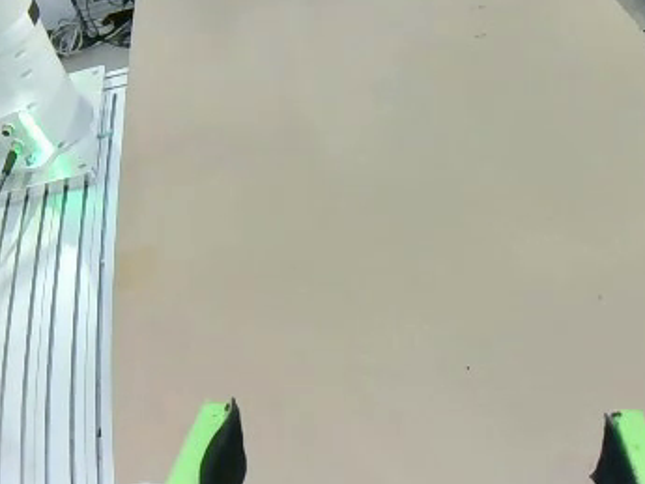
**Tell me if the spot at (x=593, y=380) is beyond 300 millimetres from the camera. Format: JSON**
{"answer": true}

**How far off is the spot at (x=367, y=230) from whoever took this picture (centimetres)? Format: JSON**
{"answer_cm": 57.7}

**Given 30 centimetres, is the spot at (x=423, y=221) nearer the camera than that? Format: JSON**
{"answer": false}

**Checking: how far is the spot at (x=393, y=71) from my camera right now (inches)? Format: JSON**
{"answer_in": 27.7}

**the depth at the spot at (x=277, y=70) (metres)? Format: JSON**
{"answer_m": 0.730}

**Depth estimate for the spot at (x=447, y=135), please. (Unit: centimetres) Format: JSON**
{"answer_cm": 63.4}

